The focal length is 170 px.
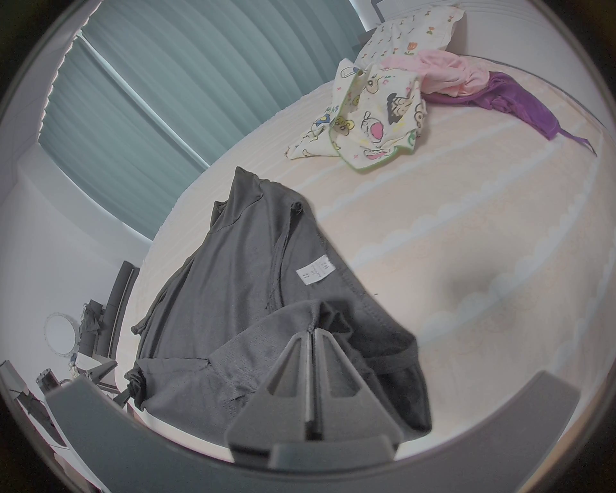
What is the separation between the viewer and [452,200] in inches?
4.86

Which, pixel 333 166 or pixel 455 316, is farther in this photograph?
pixel 333 166

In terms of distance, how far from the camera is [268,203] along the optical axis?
247mm

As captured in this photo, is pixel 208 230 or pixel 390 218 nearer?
pixel 390 218

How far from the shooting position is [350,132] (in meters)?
0.217

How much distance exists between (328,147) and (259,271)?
0.718 ft

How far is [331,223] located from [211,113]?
5.247 ft

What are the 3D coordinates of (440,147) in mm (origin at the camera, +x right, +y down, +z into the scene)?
(169, -126, 157)

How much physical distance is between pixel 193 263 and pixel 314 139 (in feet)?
1.091

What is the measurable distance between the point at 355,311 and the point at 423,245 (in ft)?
0.257

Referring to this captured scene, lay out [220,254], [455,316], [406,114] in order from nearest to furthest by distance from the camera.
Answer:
[455,316], [406,114], [220,254]

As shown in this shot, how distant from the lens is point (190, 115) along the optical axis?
0.984 m

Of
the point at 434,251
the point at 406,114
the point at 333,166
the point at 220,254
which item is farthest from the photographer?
the point at 220,254

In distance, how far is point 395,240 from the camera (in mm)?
137

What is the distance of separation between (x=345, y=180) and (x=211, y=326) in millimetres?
262

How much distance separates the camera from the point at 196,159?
1.295m

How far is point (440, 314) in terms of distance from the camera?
3.62 inches

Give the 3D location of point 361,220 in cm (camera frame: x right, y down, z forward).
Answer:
(5.5, -2.6, 16.5)

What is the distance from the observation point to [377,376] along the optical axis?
8.4 centimetres

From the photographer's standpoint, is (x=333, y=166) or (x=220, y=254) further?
(x=220, y=254)

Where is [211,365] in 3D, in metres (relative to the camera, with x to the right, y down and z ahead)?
(-0.108, 0.134, 0.148)

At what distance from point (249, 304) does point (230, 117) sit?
5.179ft

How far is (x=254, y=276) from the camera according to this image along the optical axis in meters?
0.194
